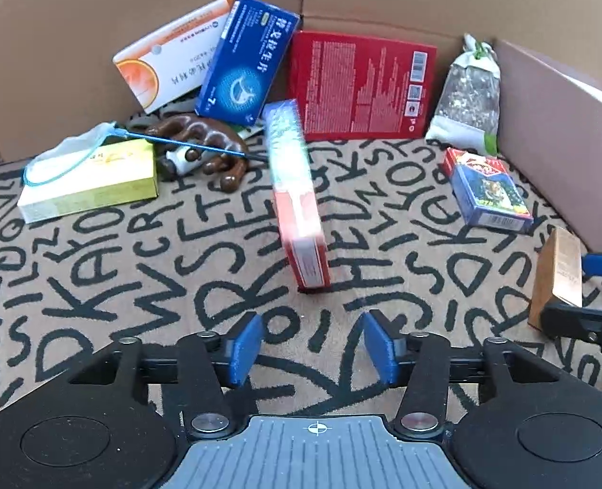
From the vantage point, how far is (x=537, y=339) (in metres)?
0.176

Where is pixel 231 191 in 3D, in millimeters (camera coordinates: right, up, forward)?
(-52, 39, 262)

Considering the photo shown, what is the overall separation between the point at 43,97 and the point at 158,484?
35.2 cm

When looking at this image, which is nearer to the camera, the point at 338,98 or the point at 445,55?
the point at 338,98

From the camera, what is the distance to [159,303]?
188 millimetres

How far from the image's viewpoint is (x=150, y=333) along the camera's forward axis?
172 millimetres

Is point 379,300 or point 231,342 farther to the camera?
point 379,300

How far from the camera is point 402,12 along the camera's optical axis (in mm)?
285

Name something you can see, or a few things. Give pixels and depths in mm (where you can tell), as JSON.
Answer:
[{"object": "red-edged picture box", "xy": [298, 196]}, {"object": "yellow-green box", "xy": [90, 181], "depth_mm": 233}, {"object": "brown wooden massager", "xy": [229, 139], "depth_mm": 277}]

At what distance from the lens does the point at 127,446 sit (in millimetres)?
51

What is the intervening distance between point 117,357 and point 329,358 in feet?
0.347

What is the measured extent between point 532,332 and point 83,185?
1.060ft

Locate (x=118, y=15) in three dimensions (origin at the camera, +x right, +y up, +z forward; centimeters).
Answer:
(-15.9, 19.4, 22.9)

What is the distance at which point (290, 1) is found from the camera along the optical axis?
0.871ft

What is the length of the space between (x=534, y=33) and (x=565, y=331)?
0.375 meters

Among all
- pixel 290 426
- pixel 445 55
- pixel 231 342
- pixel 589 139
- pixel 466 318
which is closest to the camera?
pixel 290 426

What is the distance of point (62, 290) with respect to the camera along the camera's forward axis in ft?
0.603

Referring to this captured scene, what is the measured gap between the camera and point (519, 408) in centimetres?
5.8
